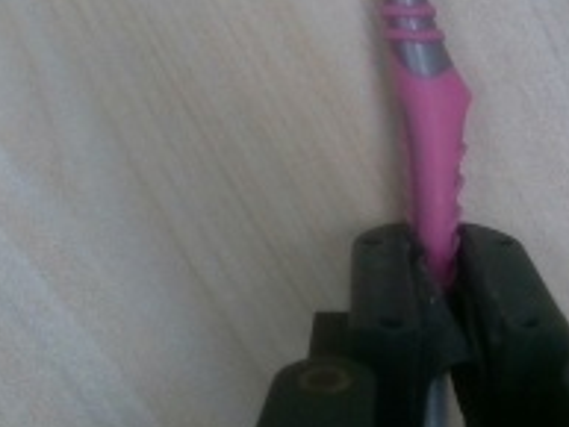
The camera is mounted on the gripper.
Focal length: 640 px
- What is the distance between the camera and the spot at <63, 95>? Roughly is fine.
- 11 centimeters
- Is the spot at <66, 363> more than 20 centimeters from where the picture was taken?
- No
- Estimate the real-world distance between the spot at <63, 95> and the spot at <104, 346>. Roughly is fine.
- 4 centimeters
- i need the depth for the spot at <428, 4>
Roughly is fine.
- 10 centimeters
